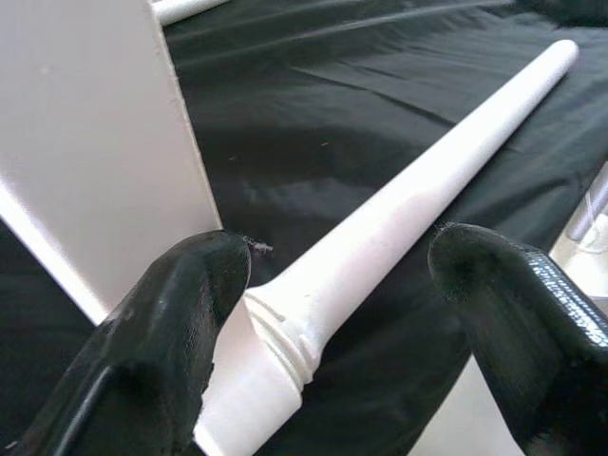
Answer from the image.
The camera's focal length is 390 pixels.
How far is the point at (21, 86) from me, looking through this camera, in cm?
about 6.2 centimetres
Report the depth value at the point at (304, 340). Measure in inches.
about 5.8 inches
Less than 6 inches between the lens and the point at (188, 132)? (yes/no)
yes
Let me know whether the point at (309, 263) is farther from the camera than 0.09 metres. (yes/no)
yes
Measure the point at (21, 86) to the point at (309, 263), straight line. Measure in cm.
about 12.5 centimetres
